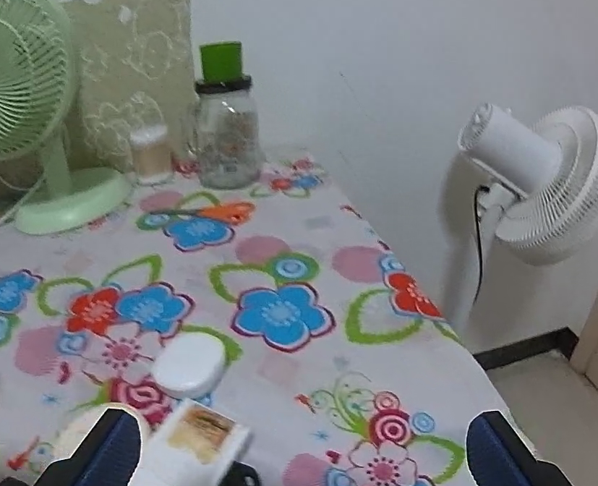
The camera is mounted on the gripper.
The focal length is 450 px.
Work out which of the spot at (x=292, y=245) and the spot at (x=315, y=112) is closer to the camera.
The spot at (x=292, y=245)

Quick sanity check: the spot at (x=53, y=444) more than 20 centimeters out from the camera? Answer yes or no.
Yes

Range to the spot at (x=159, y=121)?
64 centimeters

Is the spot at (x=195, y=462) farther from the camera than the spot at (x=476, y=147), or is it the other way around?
The spot at (x=476, y=147)

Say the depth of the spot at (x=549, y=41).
72 centimeters

